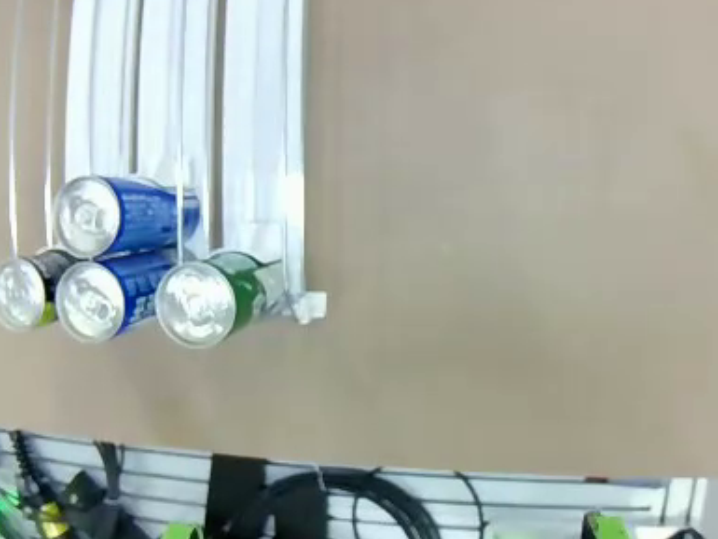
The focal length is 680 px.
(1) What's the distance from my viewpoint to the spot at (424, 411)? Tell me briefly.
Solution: 53 centimetres.
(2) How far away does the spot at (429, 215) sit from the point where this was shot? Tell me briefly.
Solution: Depth: 51 centimetres.
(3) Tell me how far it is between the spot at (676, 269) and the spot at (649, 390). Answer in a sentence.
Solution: I get 10 centimetres.
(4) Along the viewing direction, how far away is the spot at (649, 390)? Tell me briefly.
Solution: Approximately 50 centimetres.
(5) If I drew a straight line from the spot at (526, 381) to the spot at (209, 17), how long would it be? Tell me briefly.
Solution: About 39 centimetres apart.
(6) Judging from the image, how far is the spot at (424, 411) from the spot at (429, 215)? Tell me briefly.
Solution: Somewhere around 15 centimetres.
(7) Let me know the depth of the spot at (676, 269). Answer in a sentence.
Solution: The camera is 48 centimetres from the spot at (676, 269).
